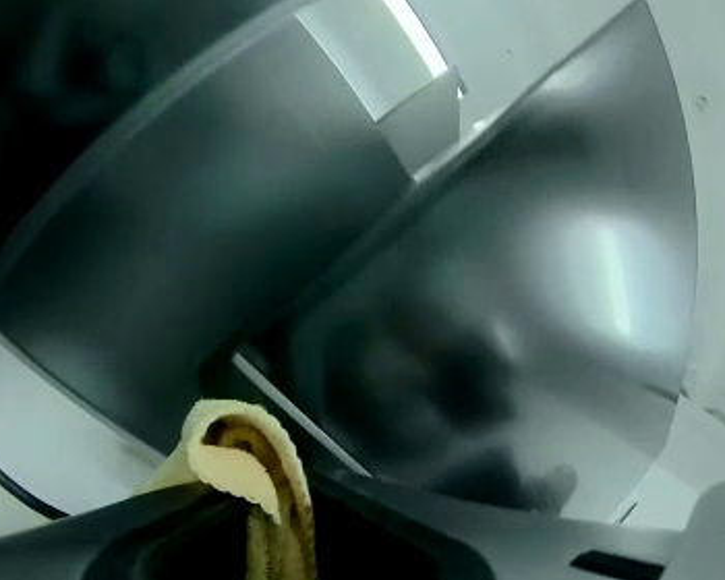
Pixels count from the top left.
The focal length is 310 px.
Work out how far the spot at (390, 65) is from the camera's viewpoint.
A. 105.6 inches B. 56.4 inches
A
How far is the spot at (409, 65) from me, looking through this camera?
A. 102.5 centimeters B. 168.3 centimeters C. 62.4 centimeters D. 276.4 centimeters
D
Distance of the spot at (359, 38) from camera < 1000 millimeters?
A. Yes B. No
B
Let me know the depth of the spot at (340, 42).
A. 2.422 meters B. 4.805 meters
A
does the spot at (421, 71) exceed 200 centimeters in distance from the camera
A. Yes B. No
A
